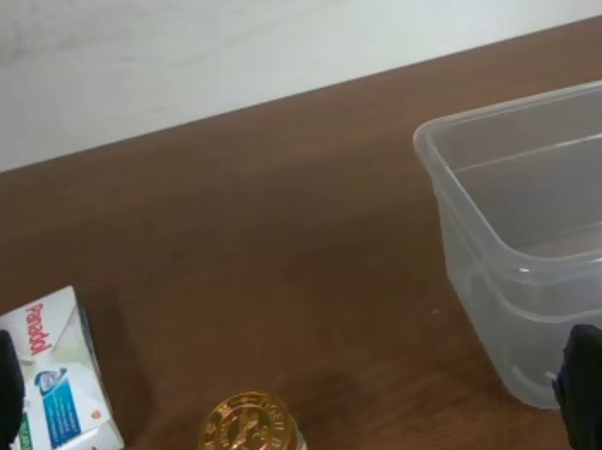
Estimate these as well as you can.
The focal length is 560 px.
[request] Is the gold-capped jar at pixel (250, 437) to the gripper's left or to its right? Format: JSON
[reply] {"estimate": "left"}
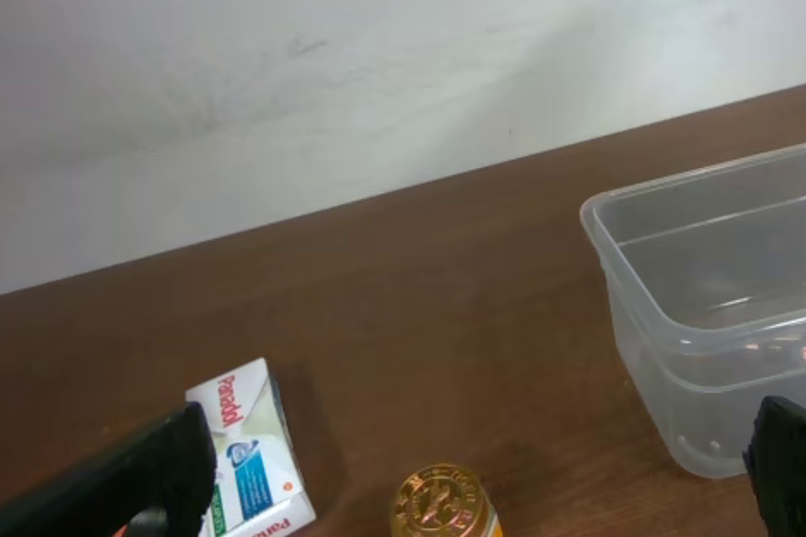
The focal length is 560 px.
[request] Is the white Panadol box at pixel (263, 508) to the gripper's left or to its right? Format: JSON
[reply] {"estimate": "left"}
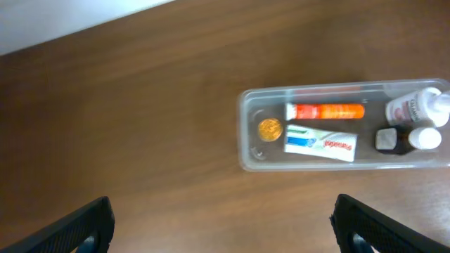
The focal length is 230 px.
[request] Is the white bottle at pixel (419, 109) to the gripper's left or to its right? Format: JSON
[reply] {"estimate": "right"}
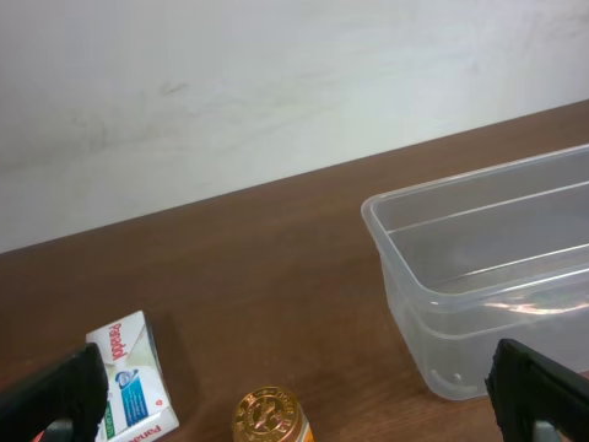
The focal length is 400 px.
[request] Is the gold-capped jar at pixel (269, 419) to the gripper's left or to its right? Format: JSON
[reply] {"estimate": "left"}
